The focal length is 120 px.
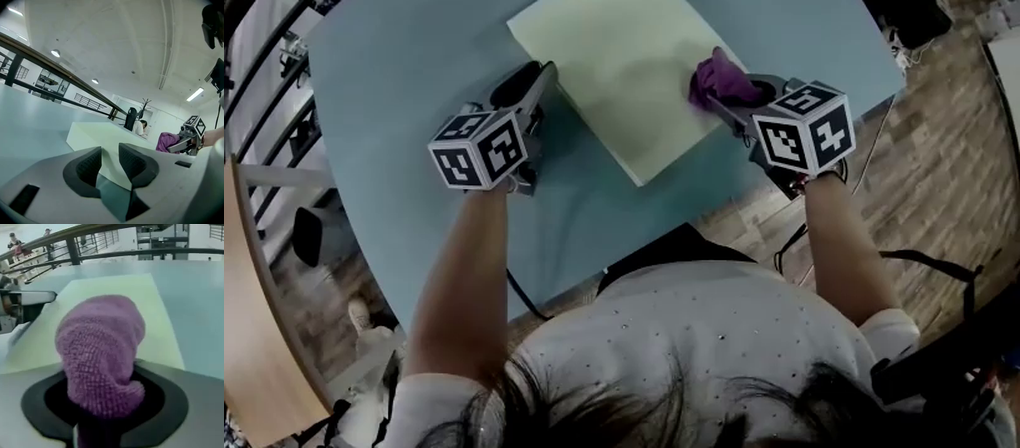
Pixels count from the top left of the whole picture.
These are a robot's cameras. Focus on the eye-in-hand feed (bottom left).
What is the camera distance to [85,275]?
0.52 m

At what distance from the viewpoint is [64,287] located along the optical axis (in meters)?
0.46

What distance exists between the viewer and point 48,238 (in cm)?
64.6

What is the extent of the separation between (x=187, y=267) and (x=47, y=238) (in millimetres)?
975

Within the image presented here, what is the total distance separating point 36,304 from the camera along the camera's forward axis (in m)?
0.24

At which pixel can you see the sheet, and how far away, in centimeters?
(136, 286), 26.4 centimeters

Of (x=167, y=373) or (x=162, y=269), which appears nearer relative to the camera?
(x=167, y=373)

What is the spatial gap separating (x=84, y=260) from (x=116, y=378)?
3.072 feet

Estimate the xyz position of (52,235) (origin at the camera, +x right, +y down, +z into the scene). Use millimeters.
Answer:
(-444, -704, 623)

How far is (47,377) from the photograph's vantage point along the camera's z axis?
0.08 metres

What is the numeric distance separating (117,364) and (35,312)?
0.27m

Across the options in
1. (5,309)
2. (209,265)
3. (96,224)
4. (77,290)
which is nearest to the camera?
(5,309)

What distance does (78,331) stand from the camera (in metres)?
0.07

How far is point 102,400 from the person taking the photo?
72mm

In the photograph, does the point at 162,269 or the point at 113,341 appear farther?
the point at 162,269

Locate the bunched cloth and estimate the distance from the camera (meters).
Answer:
(99, 352), 0.071 meters

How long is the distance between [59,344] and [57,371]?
21 millimetres

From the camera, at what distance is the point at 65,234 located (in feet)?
1.99

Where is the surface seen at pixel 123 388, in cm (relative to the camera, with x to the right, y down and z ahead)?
(0.7, 3.2, 7.6)
